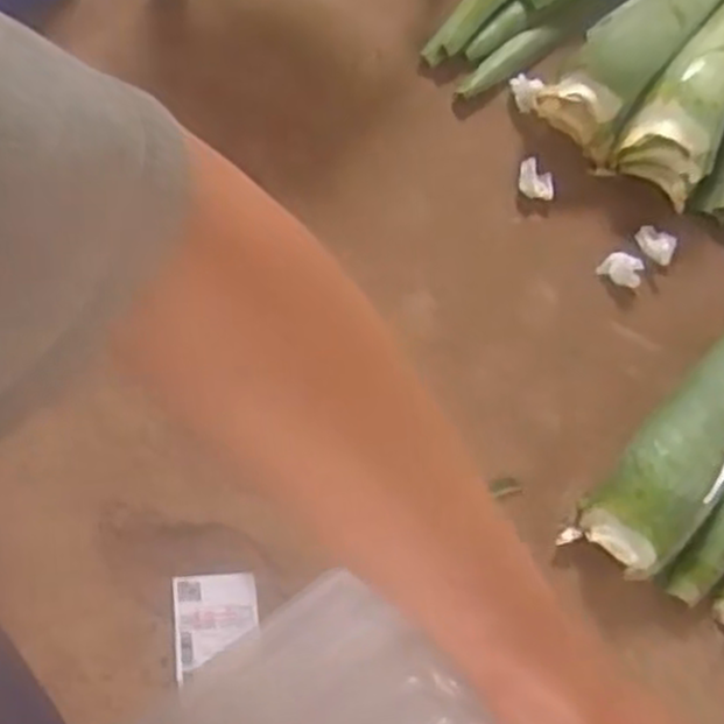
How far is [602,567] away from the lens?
894 mm

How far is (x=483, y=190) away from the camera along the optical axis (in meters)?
1.05

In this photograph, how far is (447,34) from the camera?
1.12 m

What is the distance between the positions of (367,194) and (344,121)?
9.9 cm

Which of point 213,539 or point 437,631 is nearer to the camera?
point 437,631

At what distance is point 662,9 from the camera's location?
108.9cm

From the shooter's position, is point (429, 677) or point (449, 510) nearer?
point (449, 510)

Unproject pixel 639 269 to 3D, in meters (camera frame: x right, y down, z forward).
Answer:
(0.304, -0.100, 1.039)

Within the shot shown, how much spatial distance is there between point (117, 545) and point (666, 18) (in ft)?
2.76

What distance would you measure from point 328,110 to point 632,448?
0.52 m

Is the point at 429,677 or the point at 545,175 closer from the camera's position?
the point at 429,677

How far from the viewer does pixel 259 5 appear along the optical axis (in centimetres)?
113.6

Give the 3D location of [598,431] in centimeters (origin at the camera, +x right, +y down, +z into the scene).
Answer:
(23.7, 7.3, 93.9)

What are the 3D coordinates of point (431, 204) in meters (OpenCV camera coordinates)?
(0.076, -0.177, 1.043)

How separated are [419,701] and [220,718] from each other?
9.3 cm

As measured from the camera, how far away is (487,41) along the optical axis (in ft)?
3.65

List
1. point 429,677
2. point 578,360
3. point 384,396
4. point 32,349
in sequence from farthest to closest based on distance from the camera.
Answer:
point 578,360, point 429,677, point 384,396, point 32,349

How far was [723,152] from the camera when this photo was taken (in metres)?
1.10

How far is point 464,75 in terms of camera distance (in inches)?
43.62

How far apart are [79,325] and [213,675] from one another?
18.3 centimetres

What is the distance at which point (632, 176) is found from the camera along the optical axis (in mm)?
1082

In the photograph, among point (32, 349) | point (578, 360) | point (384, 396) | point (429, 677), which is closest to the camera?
point (32, 349)

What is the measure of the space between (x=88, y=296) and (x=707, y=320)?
90.0cm
